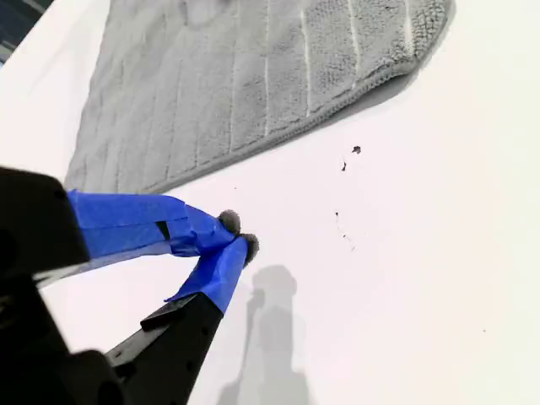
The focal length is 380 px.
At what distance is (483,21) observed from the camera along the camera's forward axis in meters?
0.14

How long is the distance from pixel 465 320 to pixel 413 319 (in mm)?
15

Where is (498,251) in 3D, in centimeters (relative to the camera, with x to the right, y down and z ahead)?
(6.6, 1.4, 11.3)

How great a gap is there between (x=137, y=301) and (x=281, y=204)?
4.07 inches

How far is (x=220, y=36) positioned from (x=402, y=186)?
16.9 cm

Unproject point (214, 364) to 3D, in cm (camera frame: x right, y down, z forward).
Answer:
(-2.5, 7.0, 16.6)

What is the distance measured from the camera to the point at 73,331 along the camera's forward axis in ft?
0.80

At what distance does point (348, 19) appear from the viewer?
17.3cm

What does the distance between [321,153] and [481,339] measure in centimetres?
9.2

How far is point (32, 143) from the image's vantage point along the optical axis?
443 mm

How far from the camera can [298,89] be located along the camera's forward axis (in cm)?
18.2

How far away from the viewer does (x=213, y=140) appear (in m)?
0.21

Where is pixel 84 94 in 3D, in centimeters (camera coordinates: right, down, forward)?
(-18.6, -10.7, 37.9)

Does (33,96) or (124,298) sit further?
(33,96)

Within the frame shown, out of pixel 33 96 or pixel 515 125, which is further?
pixel 33 96

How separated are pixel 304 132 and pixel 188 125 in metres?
0.09

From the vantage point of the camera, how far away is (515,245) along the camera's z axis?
0.365 feet

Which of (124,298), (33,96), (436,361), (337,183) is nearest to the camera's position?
(436,361)

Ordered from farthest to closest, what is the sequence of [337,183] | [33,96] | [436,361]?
[33,96] > [337,183] > [436,361]

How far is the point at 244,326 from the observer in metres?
0.16

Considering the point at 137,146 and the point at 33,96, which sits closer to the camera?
the point at 137,146

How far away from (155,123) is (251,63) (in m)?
0.09

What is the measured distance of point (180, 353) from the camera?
87 mm
